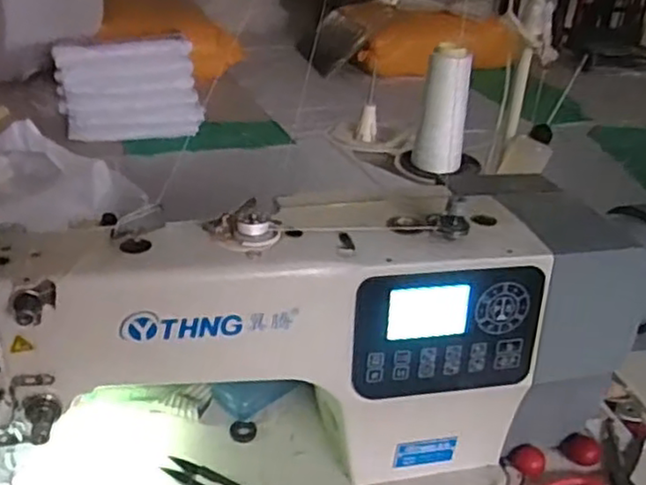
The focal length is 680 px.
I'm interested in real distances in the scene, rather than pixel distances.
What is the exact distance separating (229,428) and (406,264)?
0.266 meters

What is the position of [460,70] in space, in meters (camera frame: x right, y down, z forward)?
(0.176, -0.220, 0.876)

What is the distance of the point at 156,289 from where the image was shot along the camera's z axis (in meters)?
0.464

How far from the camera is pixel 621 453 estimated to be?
0.654 metres

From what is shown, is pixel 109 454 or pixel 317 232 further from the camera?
pixel 109 454

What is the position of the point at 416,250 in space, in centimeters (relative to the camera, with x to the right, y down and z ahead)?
(6.8, 0.6, 50.0)

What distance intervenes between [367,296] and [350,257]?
0.102 ft

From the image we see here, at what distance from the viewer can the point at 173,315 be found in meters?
0.470

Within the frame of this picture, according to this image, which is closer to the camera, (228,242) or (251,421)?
(228,242)

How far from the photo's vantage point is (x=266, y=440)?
0.634m

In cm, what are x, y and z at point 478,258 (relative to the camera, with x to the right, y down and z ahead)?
(11.5, 1.2, 50.6)

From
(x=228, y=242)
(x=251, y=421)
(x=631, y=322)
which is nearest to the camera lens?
(x=228, y=242)

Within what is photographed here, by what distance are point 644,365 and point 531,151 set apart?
1457mm

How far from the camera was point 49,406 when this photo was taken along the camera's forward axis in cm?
48.1

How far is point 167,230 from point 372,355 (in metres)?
0.179

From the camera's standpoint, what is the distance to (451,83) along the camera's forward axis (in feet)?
2.917

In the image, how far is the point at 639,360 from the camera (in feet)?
6.759

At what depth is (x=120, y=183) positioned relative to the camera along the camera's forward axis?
2358mm

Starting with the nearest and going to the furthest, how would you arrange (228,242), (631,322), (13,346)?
1. (13,346)
2. (228,242)
3. (631,322)

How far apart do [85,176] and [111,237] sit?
117.5 cm

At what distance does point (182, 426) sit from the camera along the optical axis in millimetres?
639

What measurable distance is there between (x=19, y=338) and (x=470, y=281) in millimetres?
315
